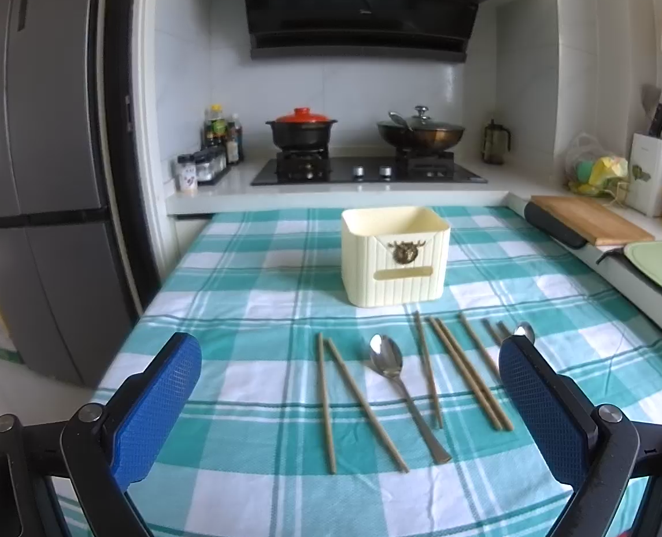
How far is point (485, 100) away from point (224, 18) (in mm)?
1222

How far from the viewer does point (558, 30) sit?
0.808 m

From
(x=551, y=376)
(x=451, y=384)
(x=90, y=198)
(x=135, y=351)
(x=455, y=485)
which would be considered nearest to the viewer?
(x=551, y=376)

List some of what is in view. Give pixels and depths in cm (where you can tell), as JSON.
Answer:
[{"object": "cream utensil holder", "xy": [394, 256], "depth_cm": 53.1}, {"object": "teal checked tablecloth", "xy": [247, 505], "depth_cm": 27.1}, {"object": "fridge", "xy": [32, 141]}]

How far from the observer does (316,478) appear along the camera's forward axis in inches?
11.92

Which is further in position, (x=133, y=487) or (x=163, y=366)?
(x=133, y=487)

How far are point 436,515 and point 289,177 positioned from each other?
3.402 feet

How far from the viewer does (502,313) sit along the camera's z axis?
21.02 inches

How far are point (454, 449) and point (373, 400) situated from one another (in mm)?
113

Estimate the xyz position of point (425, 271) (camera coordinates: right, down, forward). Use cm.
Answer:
(14.9, 0.5, 55.3)

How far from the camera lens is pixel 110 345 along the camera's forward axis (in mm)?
1127

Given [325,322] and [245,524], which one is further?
[325,322]

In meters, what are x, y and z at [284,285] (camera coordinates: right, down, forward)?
(-0.084, 0.031, 0.640)

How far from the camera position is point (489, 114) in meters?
1.404

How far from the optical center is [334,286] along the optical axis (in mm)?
636

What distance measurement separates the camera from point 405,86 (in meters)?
1.358

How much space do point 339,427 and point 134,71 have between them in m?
0.933

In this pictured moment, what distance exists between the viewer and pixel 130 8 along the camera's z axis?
63.6 centimetres
